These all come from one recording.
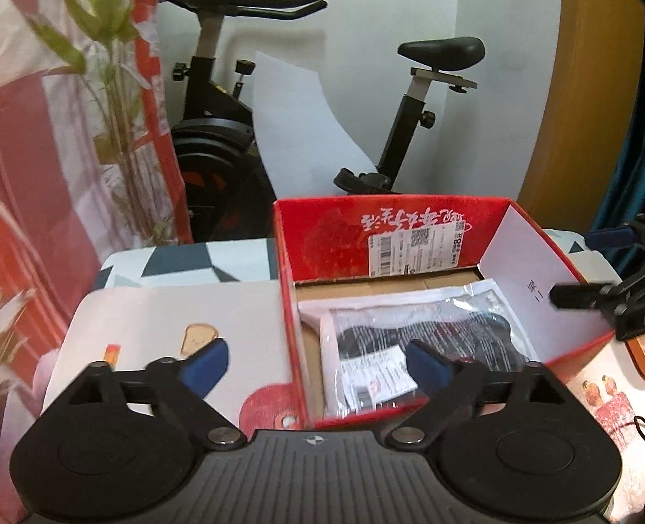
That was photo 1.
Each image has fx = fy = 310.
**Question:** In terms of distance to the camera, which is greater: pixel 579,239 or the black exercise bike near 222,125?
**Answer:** The black exercise bike near 222,125.

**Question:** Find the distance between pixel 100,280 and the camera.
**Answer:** 38.7 cm.

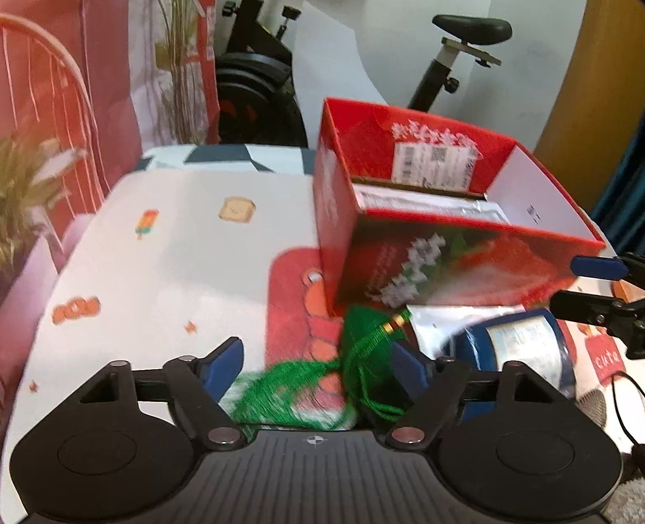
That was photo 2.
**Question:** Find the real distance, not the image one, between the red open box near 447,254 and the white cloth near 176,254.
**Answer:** 27.1 cm.

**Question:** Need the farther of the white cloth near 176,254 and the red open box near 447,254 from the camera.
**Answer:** The white cloth.

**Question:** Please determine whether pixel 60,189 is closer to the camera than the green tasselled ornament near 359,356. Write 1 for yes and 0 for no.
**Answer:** 0

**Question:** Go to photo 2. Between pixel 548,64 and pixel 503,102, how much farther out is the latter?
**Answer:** 25.0 cm.

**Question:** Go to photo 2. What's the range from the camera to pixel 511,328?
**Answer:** 22.2 cm.

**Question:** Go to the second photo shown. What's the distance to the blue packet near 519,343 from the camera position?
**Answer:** 21.4 cm.

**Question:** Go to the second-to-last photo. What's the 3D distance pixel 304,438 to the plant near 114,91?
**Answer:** 58.1 cm.

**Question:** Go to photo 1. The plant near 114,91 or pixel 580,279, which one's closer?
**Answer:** Pixel 580,279.

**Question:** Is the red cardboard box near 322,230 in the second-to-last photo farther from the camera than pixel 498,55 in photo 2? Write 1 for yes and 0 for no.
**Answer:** 0

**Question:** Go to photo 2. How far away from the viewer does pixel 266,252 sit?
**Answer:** 33.7 cm.

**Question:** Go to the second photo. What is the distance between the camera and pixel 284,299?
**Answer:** 29.8 cm.

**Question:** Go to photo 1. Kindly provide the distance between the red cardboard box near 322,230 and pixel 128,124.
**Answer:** 43.8 cm.

